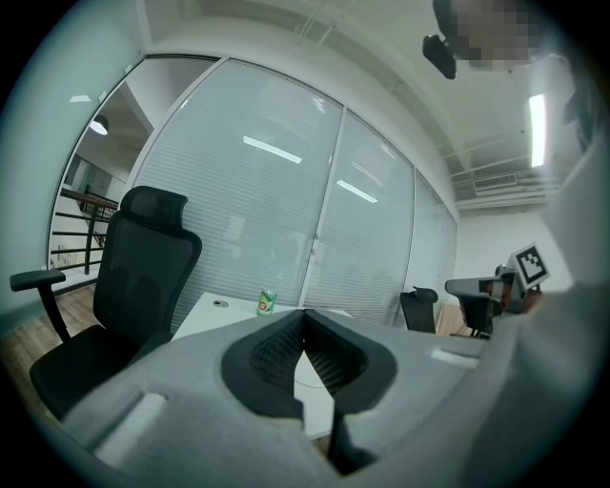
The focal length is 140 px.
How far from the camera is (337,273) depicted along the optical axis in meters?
0.93

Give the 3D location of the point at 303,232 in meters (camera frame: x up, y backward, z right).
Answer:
(0.063, -0.831, -0.012)

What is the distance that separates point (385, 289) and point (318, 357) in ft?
4.28

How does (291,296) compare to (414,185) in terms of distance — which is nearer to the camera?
(291,296)

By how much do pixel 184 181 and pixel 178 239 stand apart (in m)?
0.33

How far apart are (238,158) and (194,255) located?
1.802 feet

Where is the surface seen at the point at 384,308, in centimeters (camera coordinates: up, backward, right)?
(-59.8, -114.7, 71.8)

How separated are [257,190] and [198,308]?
2.022ft

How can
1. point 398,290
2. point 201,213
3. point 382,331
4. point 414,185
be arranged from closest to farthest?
point 382,331 < point 201,213 < point 398,290 < point 414,185

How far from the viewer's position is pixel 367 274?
1.04m

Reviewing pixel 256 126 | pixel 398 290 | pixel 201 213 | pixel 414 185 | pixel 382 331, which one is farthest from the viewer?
pixel 414 185

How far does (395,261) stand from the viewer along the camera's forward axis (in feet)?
3.88

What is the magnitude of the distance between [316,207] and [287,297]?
56.8 centimetres

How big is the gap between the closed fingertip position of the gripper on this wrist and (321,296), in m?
0.83

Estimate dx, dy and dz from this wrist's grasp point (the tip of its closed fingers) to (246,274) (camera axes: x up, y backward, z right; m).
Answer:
(-0.110, -0.599, -0.316)

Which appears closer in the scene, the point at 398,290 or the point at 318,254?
the point at 318,254

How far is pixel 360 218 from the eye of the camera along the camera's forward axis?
1004 mm

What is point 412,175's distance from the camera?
1368 mm

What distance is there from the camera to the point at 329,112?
0.91m

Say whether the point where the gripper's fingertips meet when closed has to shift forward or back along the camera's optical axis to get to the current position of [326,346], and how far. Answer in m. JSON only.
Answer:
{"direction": "back", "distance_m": 0.032}

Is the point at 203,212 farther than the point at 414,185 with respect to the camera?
No

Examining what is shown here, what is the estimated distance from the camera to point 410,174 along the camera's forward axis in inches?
53.03

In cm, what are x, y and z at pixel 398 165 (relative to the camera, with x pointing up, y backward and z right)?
(81.8, -125.1, 98.2)

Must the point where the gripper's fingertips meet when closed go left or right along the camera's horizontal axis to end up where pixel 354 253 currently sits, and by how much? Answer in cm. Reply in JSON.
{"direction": "right", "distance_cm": 33.2}

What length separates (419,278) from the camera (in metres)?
1.42

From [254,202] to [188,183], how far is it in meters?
0.36

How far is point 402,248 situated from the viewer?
4.058ft
